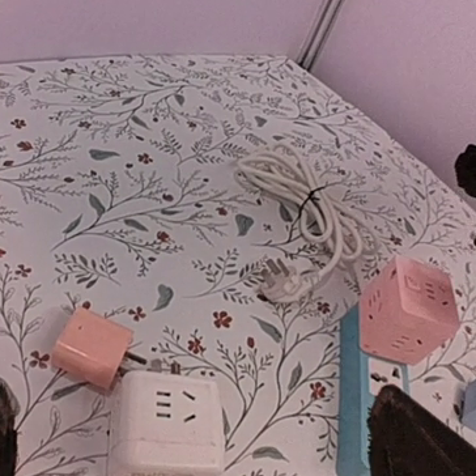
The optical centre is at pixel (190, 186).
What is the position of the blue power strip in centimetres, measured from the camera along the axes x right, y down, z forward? (13.3, 14.0, 29.9)
